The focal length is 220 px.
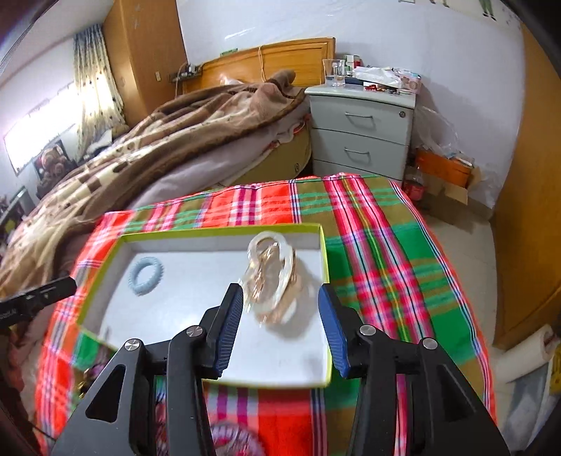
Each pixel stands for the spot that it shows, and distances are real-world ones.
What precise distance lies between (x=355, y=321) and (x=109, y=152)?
1.290 meters

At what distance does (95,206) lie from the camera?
412 millimetres

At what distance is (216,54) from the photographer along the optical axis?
1.204 meters

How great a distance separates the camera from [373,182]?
0.307 metres

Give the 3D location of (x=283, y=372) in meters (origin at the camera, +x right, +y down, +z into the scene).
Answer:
(0.003, 0.109, 0.148)

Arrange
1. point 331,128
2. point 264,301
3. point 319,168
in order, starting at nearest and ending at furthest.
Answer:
1. point 264,301
2. point 331,128
3. point 319,168

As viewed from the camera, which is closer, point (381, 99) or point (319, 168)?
point (381, 99)

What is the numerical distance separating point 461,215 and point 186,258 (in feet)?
3.920

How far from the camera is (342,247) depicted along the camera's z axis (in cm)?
23.1

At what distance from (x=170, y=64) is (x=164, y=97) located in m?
0.342

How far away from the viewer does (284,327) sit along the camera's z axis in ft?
0.578

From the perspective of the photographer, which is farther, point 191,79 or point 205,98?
point 191,79

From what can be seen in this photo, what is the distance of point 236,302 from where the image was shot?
0.335 ft

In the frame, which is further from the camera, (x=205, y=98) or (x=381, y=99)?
(x=205, y=98)

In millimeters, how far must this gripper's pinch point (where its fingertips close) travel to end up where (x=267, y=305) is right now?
33

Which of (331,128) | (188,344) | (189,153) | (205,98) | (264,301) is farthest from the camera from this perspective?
(205,98)

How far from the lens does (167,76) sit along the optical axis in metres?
1.342

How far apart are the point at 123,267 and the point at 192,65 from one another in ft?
6.142

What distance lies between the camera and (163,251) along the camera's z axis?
25.9 cm

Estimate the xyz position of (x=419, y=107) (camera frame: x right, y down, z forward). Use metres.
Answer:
(0.599, -0.546, 0.653)

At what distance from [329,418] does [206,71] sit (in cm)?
197.6

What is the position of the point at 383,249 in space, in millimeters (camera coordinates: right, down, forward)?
(115, 16, 218)

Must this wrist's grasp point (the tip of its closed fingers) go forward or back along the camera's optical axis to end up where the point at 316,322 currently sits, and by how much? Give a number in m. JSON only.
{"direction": "forward", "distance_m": 0.046}

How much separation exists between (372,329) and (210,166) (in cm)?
56.3

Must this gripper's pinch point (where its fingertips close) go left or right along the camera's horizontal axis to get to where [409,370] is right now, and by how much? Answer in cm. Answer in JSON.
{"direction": "right", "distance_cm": 4.9}

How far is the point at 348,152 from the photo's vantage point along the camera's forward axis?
2.452 feet

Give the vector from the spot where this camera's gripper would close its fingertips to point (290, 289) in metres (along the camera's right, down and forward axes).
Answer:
(0.008, 0.006, 0.039)
